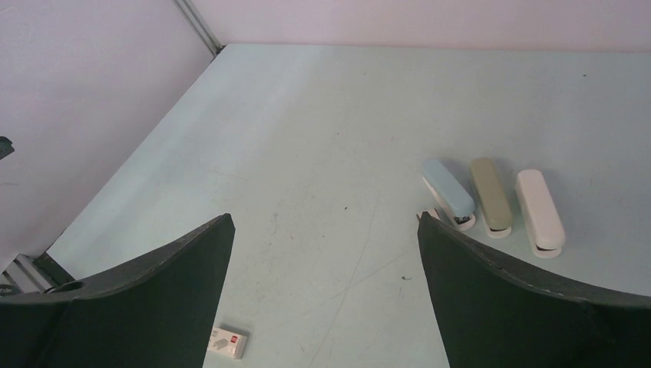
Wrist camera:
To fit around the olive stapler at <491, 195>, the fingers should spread 0.03 meters.
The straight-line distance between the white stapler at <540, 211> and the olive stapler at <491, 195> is 0.05 meters.
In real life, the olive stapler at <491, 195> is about 0.10 meters long.
